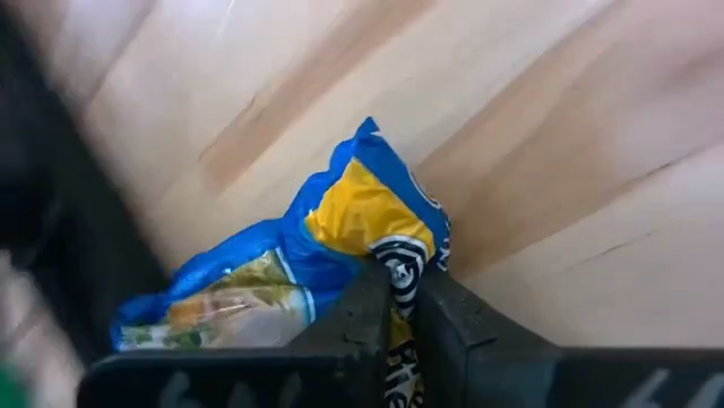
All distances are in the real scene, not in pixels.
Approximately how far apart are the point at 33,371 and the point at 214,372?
0.29 m

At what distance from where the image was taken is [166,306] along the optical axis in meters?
0.12

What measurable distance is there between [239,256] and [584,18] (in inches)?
4.26

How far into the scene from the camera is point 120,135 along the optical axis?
15.0 cm

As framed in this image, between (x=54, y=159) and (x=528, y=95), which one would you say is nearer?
(x=528, y=95)

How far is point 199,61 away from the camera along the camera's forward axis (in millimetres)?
126

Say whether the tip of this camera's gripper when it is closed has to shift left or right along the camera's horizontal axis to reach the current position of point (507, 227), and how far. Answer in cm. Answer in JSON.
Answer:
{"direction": "right", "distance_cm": 2.8}

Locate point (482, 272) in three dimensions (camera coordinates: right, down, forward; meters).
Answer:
(0.033, 0.018, 0.104)

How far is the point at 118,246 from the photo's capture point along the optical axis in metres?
0.15

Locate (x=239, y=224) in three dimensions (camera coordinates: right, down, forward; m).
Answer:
(-0.047, 0.006, 0.136)

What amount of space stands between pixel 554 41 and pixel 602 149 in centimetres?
2.8

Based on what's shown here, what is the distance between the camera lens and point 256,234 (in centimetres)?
11.2

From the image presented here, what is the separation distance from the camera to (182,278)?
4.72 inches

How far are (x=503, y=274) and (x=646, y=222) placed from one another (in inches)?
1.40

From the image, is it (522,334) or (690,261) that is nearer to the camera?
(522,334)

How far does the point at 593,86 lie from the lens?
0.274 ft

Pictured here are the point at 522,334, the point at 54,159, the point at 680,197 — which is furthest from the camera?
the point at 54,159

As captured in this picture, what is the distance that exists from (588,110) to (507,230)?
0.04m

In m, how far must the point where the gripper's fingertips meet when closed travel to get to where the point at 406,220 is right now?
0.02

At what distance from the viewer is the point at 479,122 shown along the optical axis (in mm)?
95

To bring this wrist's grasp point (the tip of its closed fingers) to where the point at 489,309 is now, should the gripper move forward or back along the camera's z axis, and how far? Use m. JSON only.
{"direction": "back", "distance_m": 0.038}

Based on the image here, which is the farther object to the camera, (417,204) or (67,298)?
(67,298)

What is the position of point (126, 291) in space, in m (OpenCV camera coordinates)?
(-0.096, 0.034, 0.146)

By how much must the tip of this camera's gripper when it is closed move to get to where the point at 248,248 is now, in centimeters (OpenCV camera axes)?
(-4.5, -0.7, 0.1)

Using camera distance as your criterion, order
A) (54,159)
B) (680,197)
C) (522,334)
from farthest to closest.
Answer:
(54,159) > (680,197) > (522,334)

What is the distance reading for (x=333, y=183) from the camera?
0.314ft
